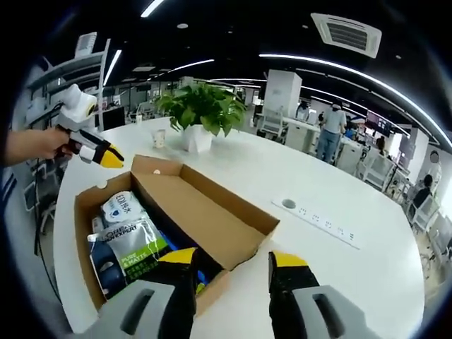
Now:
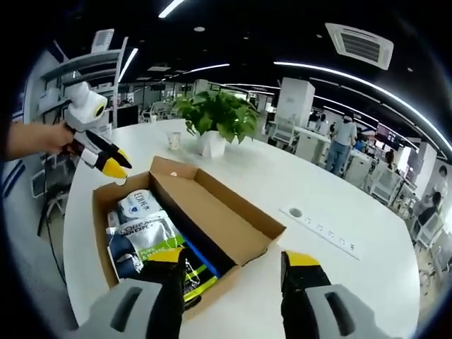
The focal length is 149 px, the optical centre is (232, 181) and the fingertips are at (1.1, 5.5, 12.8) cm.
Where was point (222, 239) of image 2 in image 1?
[207, 240]
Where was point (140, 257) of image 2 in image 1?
[121, 264]
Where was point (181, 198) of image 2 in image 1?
[163, 196]
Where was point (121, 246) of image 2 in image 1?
[103, 254]
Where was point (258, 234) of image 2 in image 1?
[249, 230]
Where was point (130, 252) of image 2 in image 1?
[111, 260]
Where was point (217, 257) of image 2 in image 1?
[203, 261]
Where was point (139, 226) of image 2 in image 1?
[120, 230]
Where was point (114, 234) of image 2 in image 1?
[95, 241]
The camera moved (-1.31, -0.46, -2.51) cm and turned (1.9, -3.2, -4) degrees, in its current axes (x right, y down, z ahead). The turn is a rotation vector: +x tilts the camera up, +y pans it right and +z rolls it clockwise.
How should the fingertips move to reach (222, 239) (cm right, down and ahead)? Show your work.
Same point in image 1: (207, 240)
Lens distortion: too large to triangulate
Depth by eye ≈ 20.7 cm
Right of the camera ≈ -1.5 cm
Down from the camera ≈ 8.6 cm
From the fingertips = (right, down, depth) − fingertips = (-1.5, 8.6, 20.7) − (1.1, 5.5, 12.8) = (-2.6, 3.1, 7.9) cm
Would the fingertips close on that exact spot? no
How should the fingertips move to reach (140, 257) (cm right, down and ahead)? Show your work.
Same point in image 1: (121, 264)
Lens distortion: too large to triangulate
Depth by eye ≈ 15.6 cm
Right of the camera ≈ -12.6 cm
Down from the camera ≈ 10.4 cm
From the fingertips = (right, down, depth) − fingertips = (-12.6, 10.4, 15.6) − (1.1, 5.5, 12.8) = (-13.7, 4.9, 2.8) cm
Would the fingertips close on that exact spot? no
